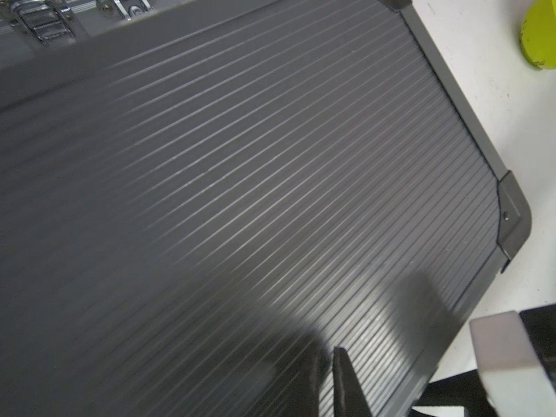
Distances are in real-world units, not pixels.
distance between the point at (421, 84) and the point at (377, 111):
4 centimeters
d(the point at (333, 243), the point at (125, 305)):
9 centimeters
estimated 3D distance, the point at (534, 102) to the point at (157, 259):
47 centimeters
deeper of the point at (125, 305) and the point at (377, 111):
the point at (377, 111)
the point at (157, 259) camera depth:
9 centimeters
